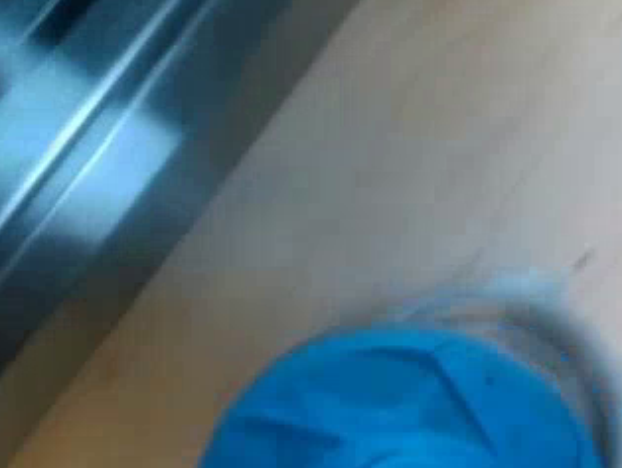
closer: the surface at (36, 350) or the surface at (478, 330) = the surface at (36, 350)
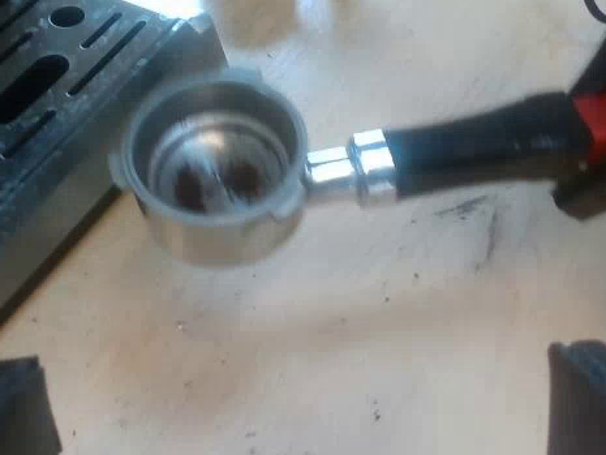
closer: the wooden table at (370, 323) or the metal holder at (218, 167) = the metal holder
